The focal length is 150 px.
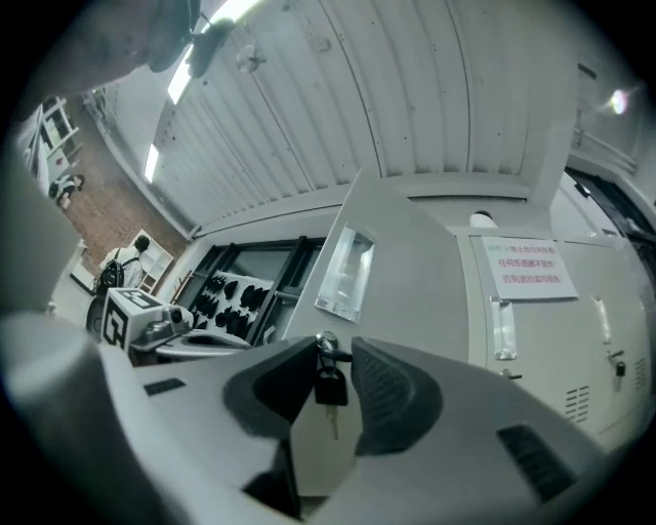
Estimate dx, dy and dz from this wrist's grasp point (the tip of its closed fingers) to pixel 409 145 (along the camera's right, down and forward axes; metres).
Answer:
(0.577, -0.942, 0.833)

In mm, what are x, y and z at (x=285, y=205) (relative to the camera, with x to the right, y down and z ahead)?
(-571, -663, 1704)

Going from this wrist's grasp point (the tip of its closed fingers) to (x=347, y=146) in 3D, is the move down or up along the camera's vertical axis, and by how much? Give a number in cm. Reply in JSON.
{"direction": "up", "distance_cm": 101.0}

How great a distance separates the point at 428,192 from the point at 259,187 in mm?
1839

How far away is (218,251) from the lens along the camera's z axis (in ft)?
9.510

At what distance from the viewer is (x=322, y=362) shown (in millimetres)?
103

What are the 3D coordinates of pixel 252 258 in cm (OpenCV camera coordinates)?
(-125.5, -5.1, 221.5)

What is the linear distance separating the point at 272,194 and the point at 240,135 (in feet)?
2.493

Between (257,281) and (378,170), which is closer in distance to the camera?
(378,170)

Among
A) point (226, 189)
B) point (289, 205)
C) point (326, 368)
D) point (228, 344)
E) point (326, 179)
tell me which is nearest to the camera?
point (326, 368)

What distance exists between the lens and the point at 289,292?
1.309 m

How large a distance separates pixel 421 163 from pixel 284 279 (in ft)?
5.210

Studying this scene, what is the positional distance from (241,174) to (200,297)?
1942 mm

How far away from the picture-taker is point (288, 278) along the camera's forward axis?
1509 mm

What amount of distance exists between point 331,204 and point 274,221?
2.539 ft

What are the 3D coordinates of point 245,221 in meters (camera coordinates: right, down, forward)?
(-1.293, -0.586, 2.034)

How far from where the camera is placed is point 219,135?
46.65 inches

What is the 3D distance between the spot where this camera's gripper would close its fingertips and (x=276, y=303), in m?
1.366

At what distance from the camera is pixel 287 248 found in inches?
76.83

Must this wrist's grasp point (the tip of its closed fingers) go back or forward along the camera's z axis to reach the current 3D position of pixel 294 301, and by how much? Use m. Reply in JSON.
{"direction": "forward", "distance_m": 1.188}

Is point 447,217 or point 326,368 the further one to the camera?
point 447,217

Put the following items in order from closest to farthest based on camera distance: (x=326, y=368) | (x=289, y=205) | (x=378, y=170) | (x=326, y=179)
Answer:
1. (x=326, y=368)
2. (x=378, y=170)
3. (x=326, y=179)
4. (x=289, y=205)

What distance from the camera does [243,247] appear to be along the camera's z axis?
8.097 ft

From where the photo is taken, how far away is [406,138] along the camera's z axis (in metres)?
0.911

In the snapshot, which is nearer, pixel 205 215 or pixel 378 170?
pixel 378 170

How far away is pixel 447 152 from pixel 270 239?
218.7 centimetres

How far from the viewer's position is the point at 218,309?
1687mm
